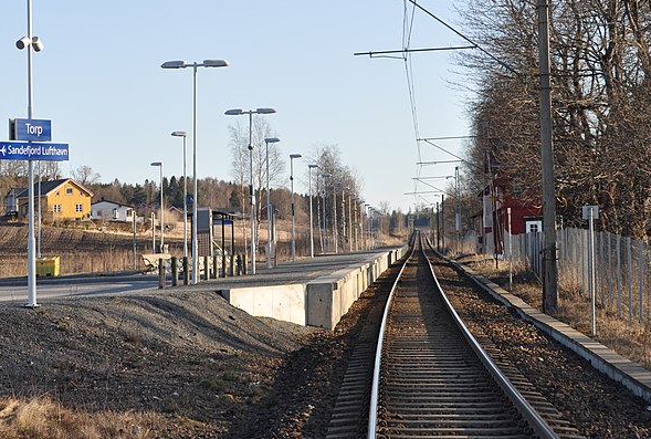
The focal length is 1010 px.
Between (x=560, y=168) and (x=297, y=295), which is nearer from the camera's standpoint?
(x=297, y=295)

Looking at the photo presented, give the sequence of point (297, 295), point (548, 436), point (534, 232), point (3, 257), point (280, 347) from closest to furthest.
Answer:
point (548, 436) < point (280, 347) < point (297, 295) < point (534, 232) < point (3, 257)

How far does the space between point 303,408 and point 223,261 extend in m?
29.5

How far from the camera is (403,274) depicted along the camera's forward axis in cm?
5688

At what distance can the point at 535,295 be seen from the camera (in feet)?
109

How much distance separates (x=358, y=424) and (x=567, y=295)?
20.7m

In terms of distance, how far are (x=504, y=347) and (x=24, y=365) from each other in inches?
371

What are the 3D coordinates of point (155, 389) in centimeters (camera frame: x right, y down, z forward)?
(-228, 228, 1350)

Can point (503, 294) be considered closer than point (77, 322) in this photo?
No

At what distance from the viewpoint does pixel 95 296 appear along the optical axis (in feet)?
73.5

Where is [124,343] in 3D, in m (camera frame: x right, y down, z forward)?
(-3.37, 2.08, 16.88)

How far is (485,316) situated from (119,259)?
40463mm

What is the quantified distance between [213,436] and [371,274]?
38.7m

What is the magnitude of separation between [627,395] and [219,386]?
5.57 metres

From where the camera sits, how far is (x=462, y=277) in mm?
51548

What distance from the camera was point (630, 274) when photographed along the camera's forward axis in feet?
75.7

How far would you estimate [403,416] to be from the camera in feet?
38.4

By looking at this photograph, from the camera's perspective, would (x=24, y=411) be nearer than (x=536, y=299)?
Yes

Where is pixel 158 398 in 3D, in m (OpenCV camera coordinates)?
(-2.13, 2.28, 12.87)

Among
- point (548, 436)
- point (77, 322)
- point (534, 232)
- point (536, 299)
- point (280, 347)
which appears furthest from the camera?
point (534, 232)

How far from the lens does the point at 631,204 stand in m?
33.8

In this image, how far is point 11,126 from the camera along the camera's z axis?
59.6 feet

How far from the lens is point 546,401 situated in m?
12.7
